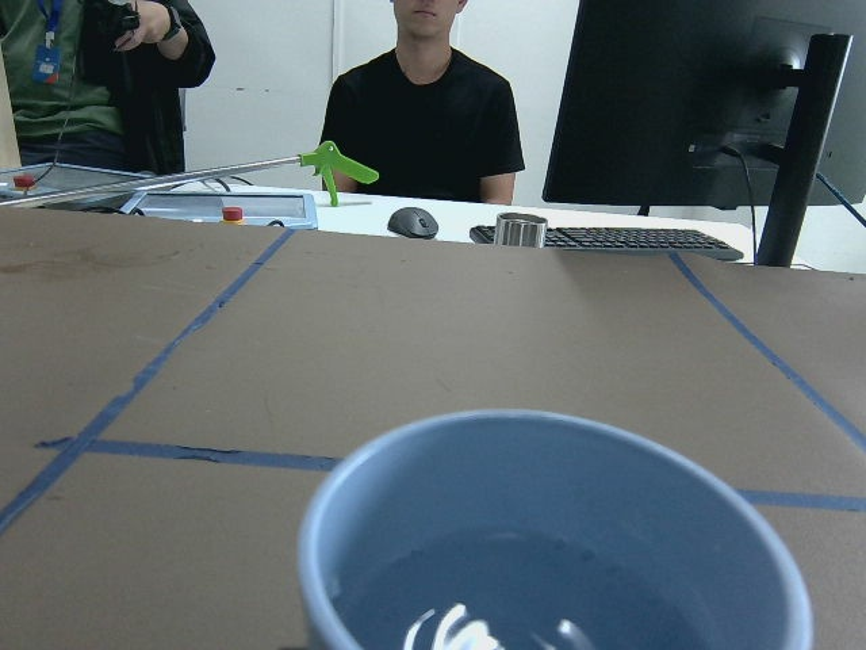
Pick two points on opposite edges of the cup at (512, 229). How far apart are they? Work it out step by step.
True size ≈ 5.5 cm
Endpoints: (495, 228), (545, 231)
Size in the image = √((545 − 495)² + (231 − 228)²) = 50 px
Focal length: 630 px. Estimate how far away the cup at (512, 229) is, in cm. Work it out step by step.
Depth = focal length × true size / size in the image = 630 × 5.5 / 50 = 69.3 cm
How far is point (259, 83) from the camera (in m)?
2.387
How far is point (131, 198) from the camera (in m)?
1.031
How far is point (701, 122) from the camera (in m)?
0.720
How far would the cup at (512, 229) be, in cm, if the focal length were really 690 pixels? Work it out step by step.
Depth = focal length × true size / size in the image = 690 × 5.5 / 50 = 75.9 cm
